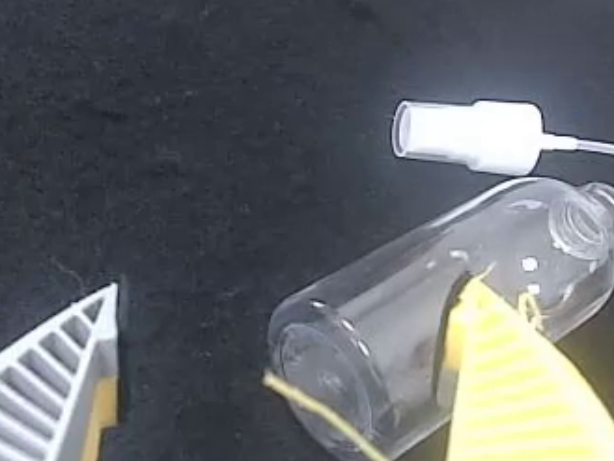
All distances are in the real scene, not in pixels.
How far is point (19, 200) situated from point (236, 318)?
0.06m

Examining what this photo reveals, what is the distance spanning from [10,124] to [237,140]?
0.07 metres

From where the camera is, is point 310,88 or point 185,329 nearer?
point 185,329

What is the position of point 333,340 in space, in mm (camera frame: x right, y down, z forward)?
(5, 23, 180)

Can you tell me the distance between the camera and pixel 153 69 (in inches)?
10.06

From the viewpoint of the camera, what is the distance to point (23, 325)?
0.20m

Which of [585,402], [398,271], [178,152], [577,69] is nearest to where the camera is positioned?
[585,402]

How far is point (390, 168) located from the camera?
263 millimetres

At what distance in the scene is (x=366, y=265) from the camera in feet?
0.67

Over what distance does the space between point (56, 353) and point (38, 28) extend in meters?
0.16

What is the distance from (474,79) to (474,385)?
0.20m

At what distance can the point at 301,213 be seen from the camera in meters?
0.24

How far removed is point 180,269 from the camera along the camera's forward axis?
220 millimetres

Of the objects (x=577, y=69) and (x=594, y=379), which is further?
(x=577, y=69)

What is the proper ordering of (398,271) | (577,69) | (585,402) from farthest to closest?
(577,69) → (398,271) → (585,402)

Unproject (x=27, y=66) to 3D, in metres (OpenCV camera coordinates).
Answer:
(-0.082, -0.048, 0.241)

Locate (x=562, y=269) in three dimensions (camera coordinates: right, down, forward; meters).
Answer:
(0.062, 0.009, 0.217)

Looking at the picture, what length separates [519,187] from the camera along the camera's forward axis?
0.23 metres

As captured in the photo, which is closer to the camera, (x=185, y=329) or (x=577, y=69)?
(x=185, y=329)

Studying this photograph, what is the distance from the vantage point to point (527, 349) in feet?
0.40

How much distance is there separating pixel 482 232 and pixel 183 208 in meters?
0.08

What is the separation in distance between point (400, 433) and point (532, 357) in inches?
2.58

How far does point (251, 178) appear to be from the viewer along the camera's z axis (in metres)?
0.24
